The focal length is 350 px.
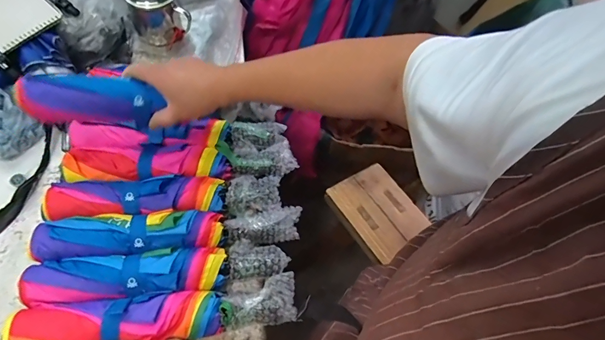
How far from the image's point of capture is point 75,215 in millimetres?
441

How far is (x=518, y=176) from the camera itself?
164 mm

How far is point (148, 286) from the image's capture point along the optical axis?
1.319ft

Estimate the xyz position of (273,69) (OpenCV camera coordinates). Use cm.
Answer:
(-3.2, -11.1, 38.6)

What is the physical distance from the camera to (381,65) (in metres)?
0.370

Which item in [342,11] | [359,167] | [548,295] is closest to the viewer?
[548,295]

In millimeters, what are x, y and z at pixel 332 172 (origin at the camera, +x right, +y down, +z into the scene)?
(88, 7, 1042)

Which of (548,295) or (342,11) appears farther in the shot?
(342,11)

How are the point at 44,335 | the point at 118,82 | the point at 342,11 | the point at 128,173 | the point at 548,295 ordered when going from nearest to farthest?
the point at 548,295, the point at 44,335, the point at 118,82, the point at 128,173, the point at 342,11

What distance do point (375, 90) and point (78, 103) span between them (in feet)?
1.147

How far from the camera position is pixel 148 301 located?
1.271 feet

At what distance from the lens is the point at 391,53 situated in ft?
1.190

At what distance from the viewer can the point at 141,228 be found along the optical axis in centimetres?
44.0

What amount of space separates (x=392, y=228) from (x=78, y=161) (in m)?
0.554

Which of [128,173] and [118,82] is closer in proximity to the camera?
[118,82]

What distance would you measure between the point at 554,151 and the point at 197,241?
383 millimetres

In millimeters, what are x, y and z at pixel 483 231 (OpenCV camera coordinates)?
(89, 30, 176)

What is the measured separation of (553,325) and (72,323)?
426 mm

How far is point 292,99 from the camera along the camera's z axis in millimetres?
398

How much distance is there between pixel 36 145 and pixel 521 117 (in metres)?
0.636

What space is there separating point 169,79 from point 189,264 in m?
0.226

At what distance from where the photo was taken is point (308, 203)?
1.092m

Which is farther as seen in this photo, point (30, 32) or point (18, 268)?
point (30, 32)
